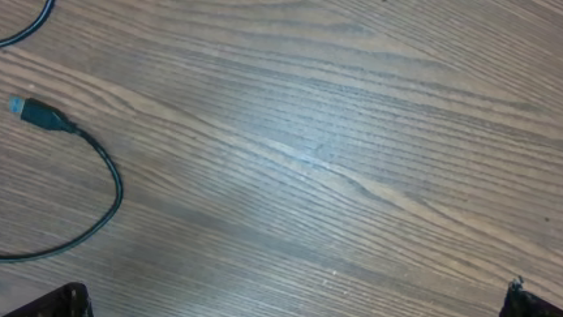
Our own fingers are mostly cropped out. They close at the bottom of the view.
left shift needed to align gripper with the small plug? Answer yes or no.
Yes
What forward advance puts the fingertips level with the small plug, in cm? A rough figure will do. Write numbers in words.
Twenty-one centimetres
